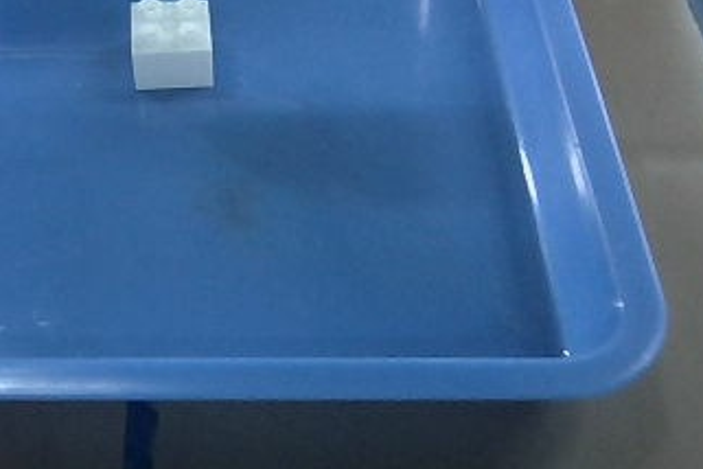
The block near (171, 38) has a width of 3.1 cm.
